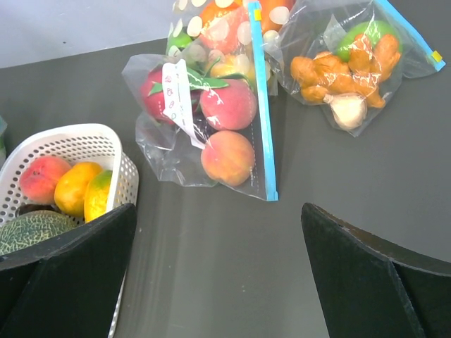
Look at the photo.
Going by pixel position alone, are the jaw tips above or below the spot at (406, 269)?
above
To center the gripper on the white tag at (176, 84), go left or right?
left
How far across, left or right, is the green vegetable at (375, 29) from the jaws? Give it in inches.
7.1 in to the right
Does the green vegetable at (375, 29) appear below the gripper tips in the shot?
no
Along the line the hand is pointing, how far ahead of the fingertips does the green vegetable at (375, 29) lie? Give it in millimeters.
253 mm
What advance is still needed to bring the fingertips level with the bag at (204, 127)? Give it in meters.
0.193 m
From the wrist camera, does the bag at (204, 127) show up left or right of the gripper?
left
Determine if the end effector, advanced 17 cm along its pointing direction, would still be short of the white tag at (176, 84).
yes
